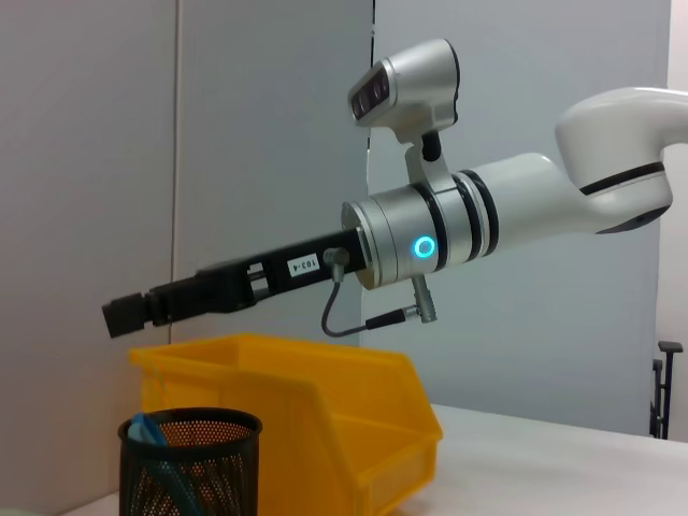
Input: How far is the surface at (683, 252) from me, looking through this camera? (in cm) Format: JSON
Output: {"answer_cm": 230.4}
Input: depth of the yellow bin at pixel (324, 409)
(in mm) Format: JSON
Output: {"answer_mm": 436}
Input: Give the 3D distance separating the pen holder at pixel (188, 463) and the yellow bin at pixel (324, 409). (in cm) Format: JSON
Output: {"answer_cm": 10.9}
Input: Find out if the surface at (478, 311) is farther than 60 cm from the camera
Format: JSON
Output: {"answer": true}
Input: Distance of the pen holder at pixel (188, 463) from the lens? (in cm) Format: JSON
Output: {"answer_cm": 35.4}
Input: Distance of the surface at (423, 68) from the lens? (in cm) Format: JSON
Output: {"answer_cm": 39.0}
